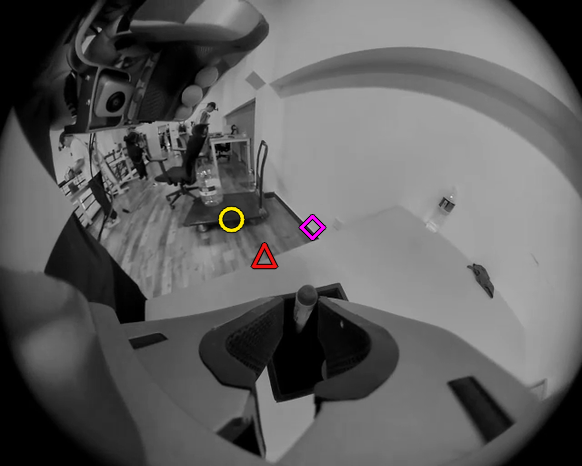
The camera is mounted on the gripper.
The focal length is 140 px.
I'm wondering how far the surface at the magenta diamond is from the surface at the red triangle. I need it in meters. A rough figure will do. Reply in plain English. It comes to 0.52m.
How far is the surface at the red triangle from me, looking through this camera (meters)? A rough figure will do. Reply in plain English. It's about 1.08m away.
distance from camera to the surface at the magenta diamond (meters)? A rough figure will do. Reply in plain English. Roughly 1.29m from the viewpoint.
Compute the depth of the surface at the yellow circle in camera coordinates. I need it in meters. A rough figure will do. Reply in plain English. 1.14m, roughly.
